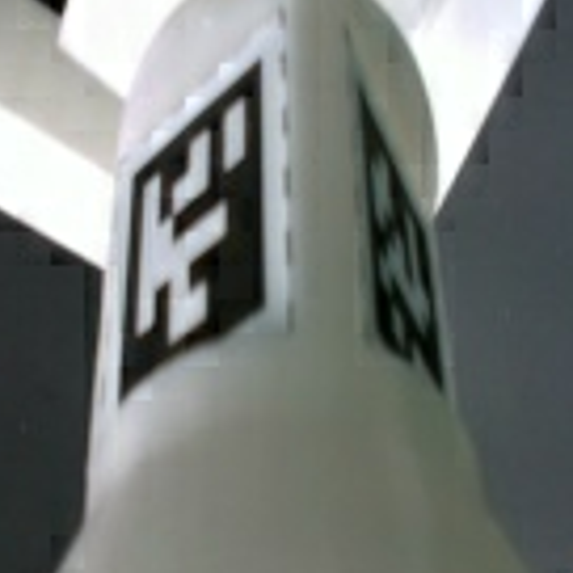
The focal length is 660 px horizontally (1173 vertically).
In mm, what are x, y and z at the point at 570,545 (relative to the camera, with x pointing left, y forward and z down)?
(-123, 302, 64)

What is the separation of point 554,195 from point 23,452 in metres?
0.21

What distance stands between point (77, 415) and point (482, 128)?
0.537 feet

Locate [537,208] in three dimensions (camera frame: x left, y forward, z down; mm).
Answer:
(-81, 225, -14)

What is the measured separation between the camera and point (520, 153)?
0.22 meters

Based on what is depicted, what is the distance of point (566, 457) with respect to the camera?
0.909ft

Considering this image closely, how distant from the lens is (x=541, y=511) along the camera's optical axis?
29.2cm

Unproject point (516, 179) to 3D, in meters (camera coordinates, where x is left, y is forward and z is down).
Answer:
(-0.072, 0.220, -0.019)

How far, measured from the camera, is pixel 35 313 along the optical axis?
0.24 metres

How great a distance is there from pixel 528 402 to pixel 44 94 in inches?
7.40

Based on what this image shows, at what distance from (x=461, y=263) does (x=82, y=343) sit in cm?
13.9

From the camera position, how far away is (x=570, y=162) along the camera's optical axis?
0.715 ft

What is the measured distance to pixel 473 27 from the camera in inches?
6.41

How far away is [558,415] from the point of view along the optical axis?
0.875 feet

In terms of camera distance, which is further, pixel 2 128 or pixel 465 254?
pixel 465 254

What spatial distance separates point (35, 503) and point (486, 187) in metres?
0.20

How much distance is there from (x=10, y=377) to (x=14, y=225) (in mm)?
48

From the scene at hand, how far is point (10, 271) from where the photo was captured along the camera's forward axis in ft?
0.76

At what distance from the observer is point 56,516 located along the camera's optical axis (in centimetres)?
29.3
